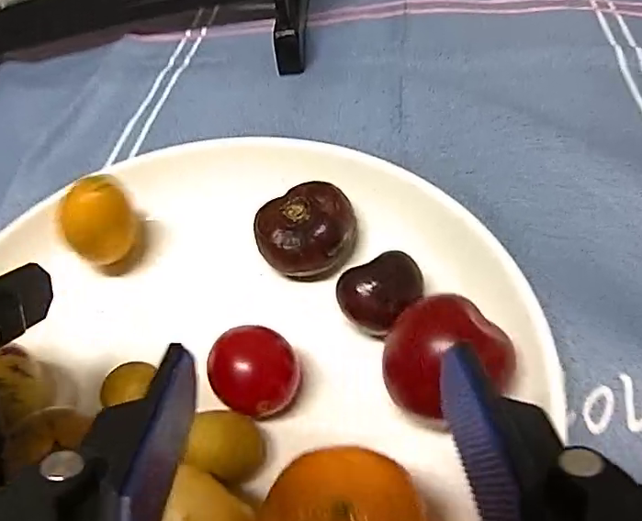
[request] Determine whether the point at (242, 163) or the point at (65, 7) is closer to the camera.
[reply] The point at (242, 163).
[request] Please estimate how far the point at (450, 249) lies from the point at (65, 7).
[reply] Approx. 38.1 cm.
[request] depth check: the point at (400, 116) beyond the point at (101, 282)?
[reply] Yes.
[request] the point at (450, 249) further than 40 cm from cam
[reply] No.
[request] Range to the point at (636, 218)?
[reply] Approx. 22.1 cm.
[request] What is the depth value of the point at (84, 371)?
[reply] Approx. 21.9 cm.
